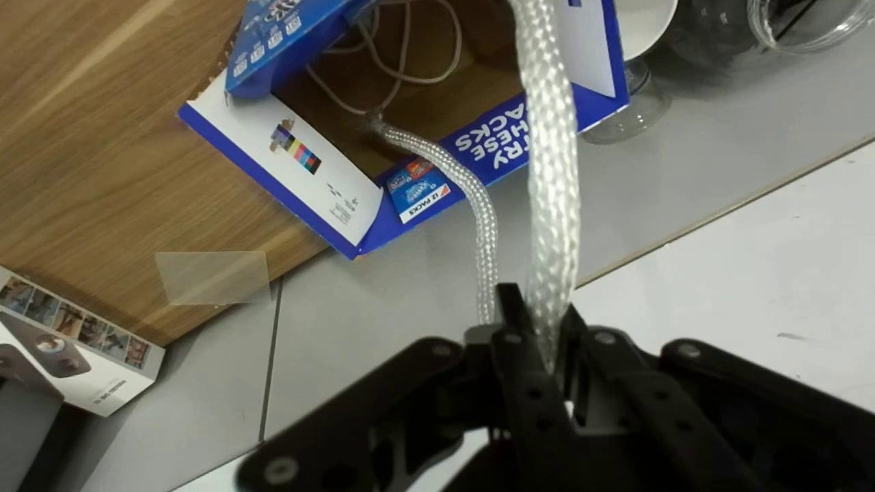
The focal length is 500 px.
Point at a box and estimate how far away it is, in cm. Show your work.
Pixel: (71, 356)
Opposite edges: (43, 391), (84, 309)
Size in the image = sqrt((84 - 43)^2 + (391 - 309)^2) = 92 px
Real size: about 12.5 cm
Depth = focal length * real size / size in the image = 500 * 12.5 / 92 = 67.9 cm
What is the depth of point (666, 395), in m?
0.097
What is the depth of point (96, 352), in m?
0.649
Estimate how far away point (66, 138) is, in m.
0.532
